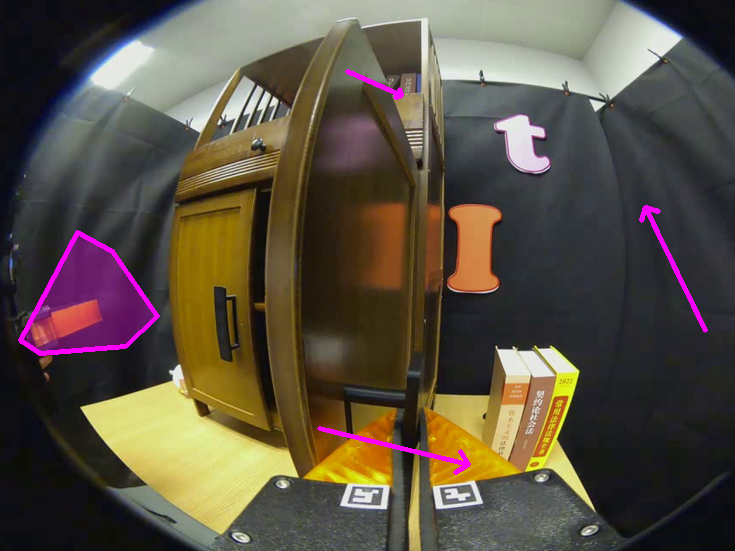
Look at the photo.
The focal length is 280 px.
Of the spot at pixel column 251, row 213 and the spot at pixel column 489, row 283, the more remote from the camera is the spot at pixel column 489, row 283.
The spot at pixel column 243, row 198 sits forty-five centimetres from the camera.
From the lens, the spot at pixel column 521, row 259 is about eighty centimetres away.
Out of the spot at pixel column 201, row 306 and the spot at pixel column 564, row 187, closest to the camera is the spot at pixel column 201, row 306.
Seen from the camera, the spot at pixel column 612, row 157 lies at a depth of sixty-four centimetres.
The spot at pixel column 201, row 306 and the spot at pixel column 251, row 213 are twenty-five centimetres apart.
